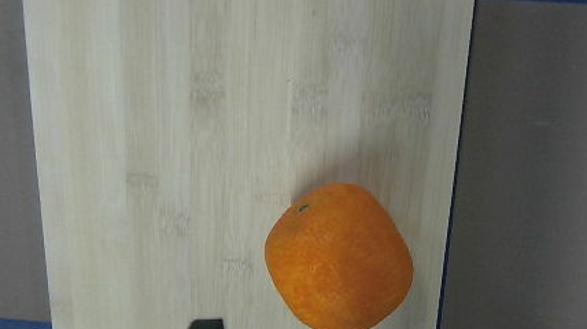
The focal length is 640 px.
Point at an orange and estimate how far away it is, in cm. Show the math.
Position in the image: (338, 254)
Edges: (300, 199), (376, 323)
Apparent span = √((376 - 300)² + (323 - 199)²) = 145 px
Actual span ≈ 7.4 cm
Depth = focal length × actual span / apparent span = 640 × 7.4 / 145 = 32.7 cm
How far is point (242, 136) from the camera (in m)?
0.358
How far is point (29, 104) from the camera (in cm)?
37.1
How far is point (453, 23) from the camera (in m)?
0.333
